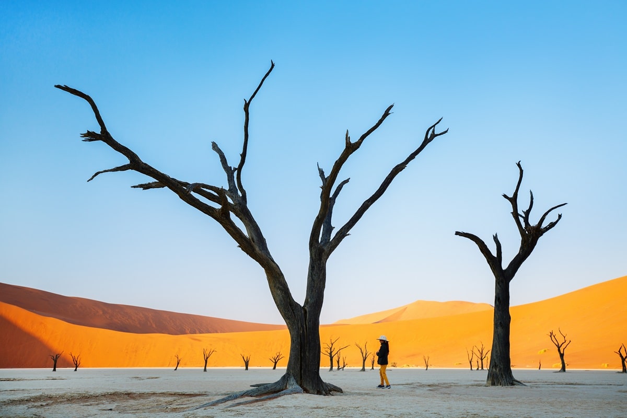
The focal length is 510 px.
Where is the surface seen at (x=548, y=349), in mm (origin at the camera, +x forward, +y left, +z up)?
(45906, -20981, -12579)

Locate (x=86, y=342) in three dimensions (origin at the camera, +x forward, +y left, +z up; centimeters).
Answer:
(6178, 2723, -1605)

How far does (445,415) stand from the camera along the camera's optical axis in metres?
7.76

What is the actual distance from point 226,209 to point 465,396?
699 cm

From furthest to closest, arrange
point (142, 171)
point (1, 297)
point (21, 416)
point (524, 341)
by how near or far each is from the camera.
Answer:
point (1, 297) > point (524, 341) > point (142, 171) > point (21, 416)

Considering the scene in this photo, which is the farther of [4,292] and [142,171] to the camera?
[4,292]

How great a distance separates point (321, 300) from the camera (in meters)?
12.4

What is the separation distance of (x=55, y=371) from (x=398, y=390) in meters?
30.1

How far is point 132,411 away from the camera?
9.48m

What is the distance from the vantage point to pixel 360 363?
56.5 meters

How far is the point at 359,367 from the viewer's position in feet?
167

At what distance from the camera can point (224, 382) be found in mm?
20516

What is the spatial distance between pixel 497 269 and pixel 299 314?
8.16m

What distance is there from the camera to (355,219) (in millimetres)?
12930

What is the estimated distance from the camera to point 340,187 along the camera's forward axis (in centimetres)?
1366

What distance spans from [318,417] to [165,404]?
465 centimetres

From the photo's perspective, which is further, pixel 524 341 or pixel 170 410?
pixel 524 341

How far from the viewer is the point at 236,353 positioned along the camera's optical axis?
211 ft

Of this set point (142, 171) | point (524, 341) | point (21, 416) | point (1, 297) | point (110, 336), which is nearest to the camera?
point (21, 416)

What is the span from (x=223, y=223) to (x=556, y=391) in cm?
1011

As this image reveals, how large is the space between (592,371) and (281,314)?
26715mm

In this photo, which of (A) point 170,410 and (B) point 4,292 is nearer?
(A) point 170,410

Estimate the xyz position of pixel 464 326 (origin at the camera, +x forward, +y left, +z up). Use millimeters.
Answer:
(60375, -17711, -13782)
